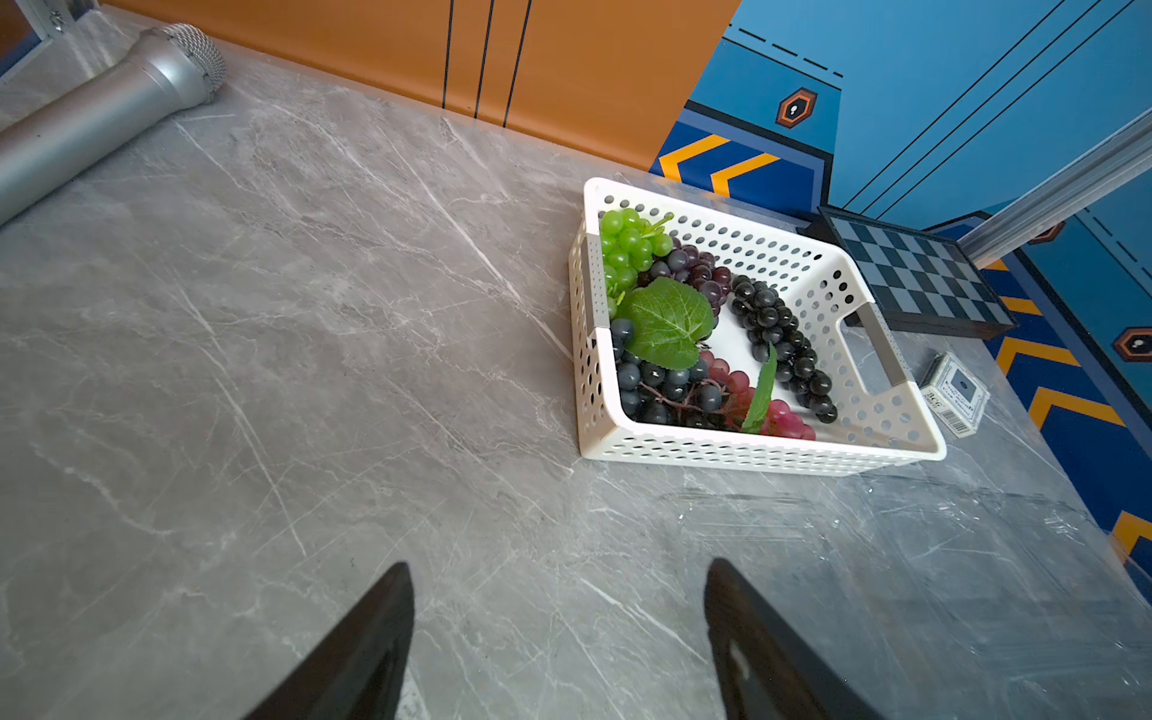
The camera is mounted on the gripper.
The horizontal direction the green leaf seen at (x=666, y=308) must move in the image to reach the white basket seen at (x=885, y=431) is right.
The vertical direction in the picture that takes the green leaf to the white basket seen at (x=885, y=431) is down.
